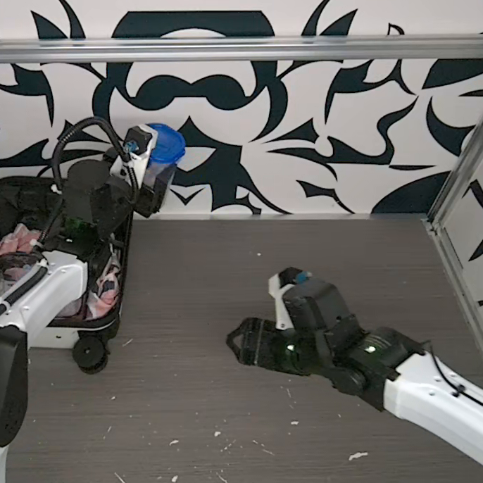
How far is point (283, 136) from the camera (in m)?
1.132
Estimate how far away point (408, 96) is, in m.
1.058
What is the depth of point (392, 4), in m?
0.925
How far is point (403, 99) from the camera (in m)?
1.070
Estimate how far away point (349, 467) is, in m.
0.879
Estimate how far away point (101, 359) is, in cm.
96.9
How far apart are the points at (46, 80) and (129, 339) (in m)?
0.524
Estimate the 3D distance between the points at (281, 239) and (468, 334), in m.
0.438
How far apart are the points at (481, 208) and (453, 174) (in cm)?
10.3
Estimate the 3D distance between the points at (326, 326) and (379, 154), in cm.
68.8
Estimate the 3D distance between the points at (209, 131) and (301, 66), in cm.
21.7
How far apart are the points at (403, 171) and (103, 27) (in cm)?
73.2
